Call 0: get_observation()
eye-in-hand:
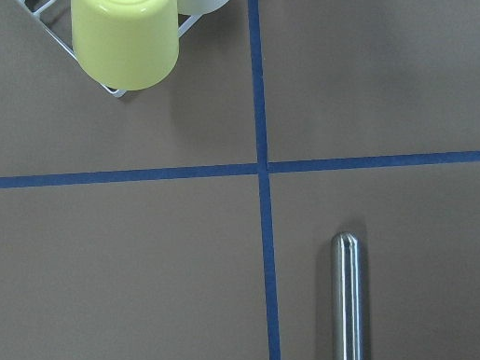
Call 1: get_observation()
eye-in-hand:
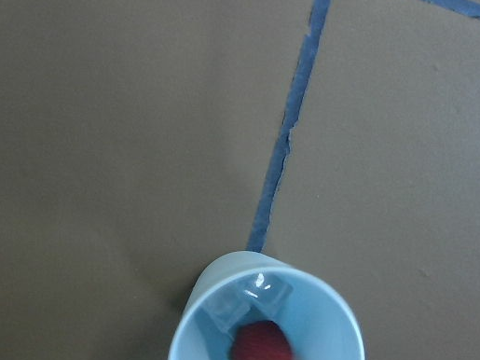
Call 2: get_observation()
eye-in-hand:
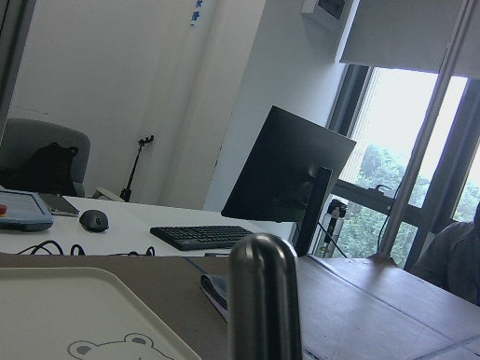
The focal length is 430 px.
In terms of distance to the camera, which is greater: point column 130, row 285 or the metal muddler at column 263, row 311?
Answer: point column 130, row 285
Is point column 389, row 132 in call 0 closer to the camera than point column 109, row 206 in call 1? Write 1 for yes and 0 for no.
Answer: 0
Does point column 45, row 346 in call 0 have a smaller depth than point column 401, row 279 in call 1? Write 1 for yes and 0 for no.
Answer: 0
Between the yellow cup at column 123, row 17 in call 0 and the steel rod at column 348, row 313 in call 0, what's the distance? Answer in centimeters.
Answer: 29
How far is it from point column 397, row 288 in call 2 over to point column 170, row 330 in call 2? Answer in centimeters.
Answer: 76
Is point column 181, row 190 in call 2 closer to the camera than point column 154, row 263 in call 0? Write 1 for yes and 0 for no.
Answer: 0
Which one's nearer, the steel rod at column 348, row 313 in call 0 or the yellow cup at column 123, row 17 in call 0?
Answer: yellow cup
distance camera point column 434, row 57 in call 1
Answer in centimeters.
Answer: 26
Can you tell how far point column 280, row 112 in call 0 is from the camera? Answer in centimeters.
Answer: 39
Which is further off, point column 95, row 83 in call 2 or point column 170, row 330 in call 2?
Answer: point column 95, row 83 in call 2
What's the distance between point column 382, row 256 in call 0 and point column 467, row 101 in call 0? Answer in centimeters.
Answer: 16
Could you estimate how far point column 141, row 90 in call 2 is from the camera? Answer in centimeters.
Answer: 289
